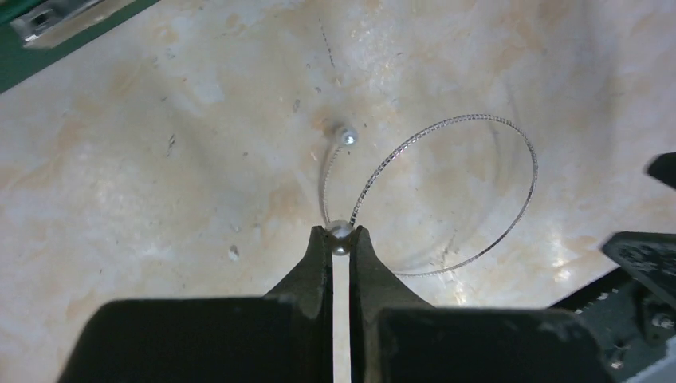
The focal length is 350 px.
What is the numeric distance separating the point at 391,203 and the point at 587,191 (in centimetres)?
15.0

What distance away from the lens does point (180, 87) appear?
15.6 centimetres

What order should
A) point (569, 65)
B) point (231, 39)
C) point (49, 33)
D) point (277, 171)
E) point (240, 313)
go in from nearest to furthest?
point (240, 313)
point (49, 33)
point (231, 39)
point (277, 171)
point (569, 65)

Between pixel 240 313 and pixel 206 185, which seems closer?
pixel 240 313

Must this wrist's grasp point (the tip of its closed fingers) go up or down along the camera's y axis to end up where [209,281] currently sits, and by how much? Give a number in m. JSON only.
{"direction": "down", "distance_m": 0.030}

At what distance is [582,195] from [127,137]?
28.1 centimetres

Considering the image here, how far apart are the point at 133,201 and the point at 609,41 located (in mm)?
283

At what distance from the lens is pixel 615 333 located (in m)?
0.295

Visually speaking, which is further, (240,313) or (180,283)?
(180,283)

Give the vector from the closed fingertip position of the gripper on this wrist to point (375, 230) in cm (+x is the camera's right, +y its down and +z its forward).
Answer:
(1.9, 0.4, 5.7)

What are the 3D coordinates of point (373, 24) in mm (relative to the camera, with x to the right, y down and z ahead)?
(15, -82, 168)

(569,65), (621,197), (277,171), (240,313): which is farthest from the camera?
(621,197)

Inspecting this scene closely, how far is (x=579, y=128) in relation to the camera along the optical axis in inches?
8.70

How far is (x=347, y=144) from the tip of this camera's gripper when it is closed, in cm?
5.7

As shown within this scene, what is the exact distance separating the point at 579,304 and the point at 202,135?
0.308 meters

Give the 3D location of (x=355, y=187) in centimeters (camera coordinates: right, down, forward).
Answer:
(0.6, -0.2, 19.4)

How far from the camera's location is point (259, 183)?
0.589 ft

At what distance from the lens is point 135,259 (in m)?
0.176

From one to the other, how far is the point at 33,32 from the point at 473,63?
0.185 meters

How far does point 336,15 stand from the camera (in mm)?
163

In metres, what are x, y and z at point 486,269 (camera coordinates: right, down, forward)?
(0.100, 0.054, 0.240)

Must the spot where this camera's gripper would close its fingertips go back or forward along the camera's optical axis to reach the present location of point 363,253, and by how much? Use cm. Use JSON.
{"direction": "back", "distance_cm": 3.8}

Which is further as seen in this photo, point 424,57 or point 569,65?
point 569,65

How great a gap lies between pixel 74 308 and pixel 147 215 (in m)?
0.064

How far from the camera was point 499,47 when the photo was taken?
18.9 centimetres

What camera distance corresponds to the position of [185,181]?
0.169m

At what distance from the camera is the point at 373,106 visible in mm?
182
